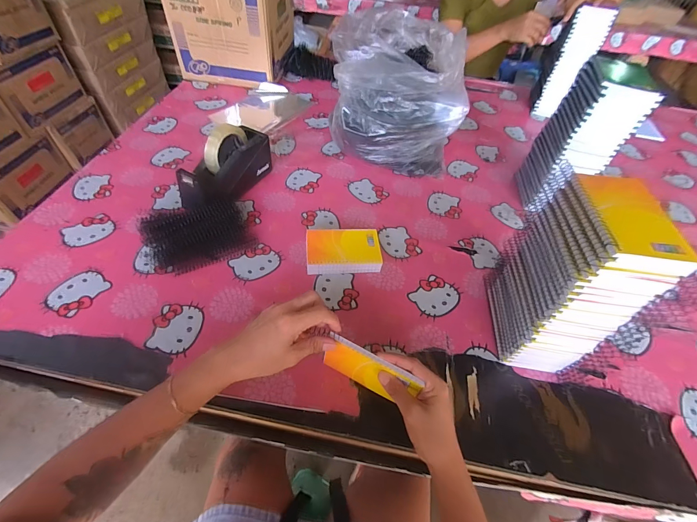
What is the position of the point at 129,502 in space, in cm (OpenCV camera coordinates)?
(-70.7, 77.6, 104.4)

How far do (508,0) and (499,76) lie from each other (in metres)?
1.41

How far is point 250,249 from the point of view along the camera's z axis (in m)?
0.59

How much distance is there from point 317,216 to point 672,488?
65.0 centimetres

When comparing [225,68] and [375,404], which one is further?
[225,68]

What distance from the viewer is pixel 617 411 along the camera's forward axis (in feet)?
1.57

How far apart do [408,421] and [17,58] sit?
224.4cm

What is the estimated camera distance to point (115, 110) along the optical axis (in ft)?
6.66

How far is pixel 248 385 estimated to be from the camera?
1.457 ft

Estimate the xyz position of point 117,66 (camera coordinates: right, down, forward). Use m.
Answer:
(-1.455, -1.222, 1.961)

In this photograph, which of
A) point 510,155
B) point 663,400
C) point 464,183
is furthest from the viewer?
point 510,155

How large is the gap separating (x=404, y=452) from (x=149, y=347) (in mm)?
380

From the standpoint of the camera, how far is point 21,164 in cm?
151.5

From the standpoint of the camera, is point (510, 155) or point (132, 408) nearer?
point (132, 408)

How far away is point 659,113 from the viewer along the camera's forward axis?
1140mm

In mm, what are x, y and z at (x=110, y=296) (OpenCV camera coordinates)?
(-381, 56, 509)

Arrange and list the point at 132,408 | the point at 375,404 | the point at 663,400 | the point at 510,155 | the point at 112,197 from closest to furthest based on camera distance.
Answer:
the point at 132,408, the point at 375,404, the point at 663,400, the point at 112,197, the point at 510,155

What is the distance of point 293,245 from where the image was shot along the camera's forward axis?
0.61 m

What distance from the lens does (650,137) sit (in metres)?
1.00

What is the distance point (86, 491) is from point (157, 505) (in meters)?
1.03

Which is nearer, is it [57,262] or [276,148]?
[57,262]

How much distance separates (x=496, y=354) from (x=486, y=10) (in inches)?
47.82

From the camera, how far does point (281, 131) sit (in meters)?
0.84
